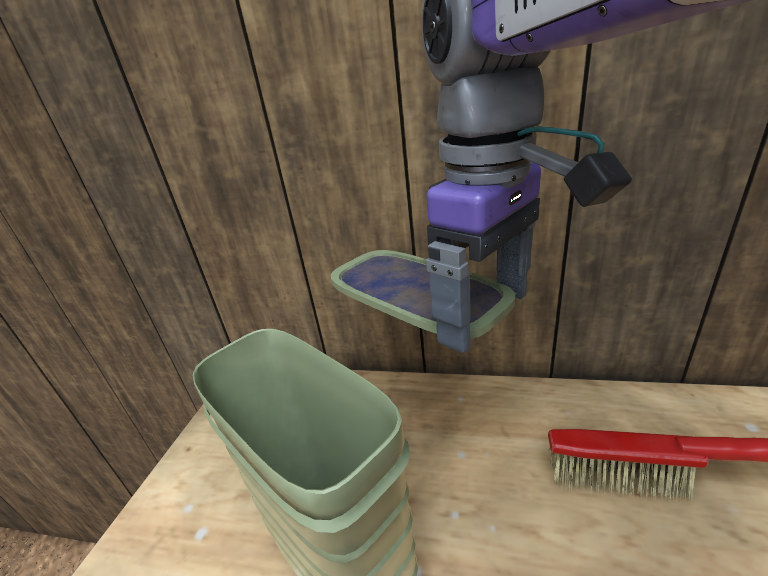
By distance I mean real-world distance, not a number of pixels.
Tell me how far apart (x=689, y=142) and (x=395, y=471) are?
480 mm

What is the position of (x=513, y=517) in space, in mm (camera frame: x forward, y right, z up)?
(461, 152, -269)

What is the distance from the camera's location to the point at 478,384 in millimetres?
652

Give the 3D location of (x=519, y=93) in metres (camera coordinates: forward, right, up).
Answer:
(0.255, 0.088, 0.126)

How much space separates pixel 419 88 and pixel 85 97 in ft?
1.56

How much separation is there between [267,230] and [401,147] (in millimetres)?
246

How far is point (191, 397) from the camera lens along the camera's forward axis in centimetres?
86.5

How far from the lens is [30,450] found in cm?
114.4

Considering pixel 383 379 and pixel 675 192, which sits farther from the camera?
pixel 383 379

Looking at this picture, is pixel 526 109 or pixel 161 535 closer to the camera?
pixel 526 109

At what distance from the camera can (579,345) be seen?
611 millimetres

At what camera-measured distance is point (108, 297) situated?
29.79 inches

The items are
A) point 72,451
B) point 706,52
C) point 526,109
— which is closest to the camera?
point 526,109

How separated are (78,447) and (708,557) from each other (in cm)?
135.9

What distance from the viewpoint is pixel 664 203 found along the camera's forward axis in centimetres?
48.4

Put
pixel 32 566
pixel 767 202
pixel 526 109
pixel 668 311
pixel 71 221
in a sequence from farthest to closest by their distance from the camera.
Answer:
pixel 32 566 → pixel 71 221 → pixel 668 311 → pixel 767 202 → pixel 526 109

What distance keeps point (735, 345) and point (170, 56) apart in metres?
0.87

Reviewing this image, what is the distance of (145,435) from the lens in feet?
3.23

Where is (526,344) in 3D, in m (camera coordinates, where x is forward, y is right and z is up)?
(0.628, 0.228, -0.090)

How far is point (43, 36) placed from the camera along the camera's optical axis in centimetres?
52.5

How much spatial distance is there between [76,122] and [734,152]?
0.86 metres

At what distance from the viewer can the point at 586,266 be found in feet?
1.78
